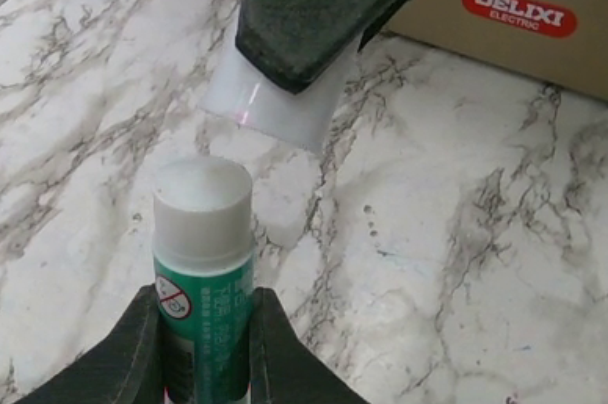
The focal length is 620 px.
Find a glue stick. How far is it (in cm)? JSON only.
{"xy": [201, 249], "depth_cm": 10.7}
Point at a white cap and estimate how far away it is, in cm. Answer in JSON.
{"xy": [264, 111], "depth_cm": 9.0}
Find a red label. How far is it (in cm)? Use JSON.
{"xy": [517, 8], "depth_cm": 42.5}
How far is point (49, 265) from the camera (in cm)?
44.3
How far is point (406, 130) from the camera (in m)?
0.467
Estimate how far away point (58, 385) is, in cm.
8.4
